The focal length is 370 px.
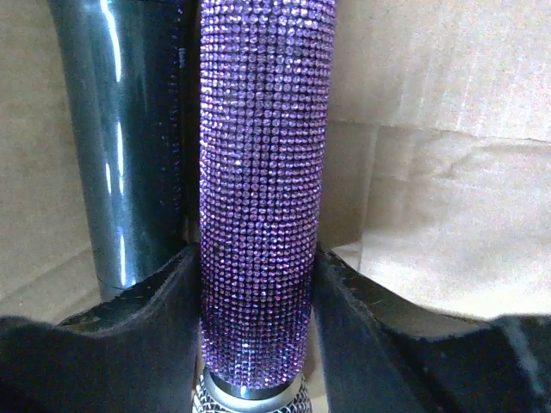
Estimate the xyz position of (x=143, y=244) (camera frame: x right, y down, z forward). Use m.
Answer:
(-0.045, 0.013, 0.124)

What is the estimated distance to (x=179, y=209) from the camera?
0.130 m

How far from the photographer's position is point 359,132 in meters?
0.135

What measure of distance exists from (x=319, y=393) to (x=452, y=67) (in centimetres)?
14.8

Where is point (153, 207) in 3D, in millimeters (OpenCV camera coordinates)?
(-41, 0, 122)

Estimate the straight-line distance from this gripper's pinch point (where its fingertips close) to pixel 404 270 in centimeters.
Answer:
6.0

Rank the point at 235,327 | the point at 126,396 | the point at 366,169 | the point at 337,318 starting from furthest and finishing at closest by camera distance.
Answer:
the point at 366,169 > the point at 235,327 > the point at 337,318 > the point at 126,396

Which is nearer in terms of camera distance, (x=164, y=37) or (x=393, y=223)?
(x=164, y=37)

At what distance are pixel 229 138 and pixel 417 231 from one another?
0.279 feet

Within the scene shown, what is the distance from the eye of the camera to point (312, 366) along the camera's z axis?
0.164 metres

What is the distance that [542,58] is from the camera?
0.383ft

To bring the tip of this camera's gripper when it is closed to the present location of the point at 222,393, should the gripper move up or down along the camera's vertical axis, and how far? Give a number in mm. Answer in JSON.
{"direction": "down", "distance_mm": 46}

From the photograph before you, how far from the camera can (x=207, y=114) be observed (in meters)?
0.105

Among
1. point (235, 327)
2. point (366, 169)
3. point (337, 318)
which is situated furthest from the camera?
point (366, 169)

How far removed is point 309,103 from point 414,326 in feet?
0.204

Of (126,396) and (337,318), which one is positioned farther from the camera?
(337,318)

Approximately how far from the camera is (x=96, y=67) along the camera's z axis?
10.1cm

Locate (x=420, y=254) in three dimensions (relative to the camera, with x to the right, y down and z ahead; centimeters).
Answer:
(5.7, 1.9, 14.8)

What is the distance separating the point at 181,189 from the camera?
13.0 cm

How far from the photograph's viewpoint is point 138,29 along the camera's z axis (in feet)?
0.326

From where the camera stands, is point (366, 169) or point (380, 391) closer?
point (380, 391)

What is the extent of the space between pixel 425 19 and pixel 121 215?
0.378 feet

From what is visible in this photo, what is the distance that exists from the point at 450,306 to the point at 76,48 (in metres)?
0.162

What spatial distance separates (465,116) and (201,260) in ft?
0.329

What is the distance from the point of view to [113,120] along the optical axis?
0.351 ft

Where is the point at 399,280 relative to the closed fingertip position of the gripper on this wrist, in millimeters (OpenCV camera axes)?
(58, 12, 4)

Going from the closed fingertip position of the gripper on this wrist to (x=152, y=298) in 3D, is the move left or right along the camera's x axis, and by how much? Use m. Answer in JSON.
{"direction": "left", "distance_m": 0.022}
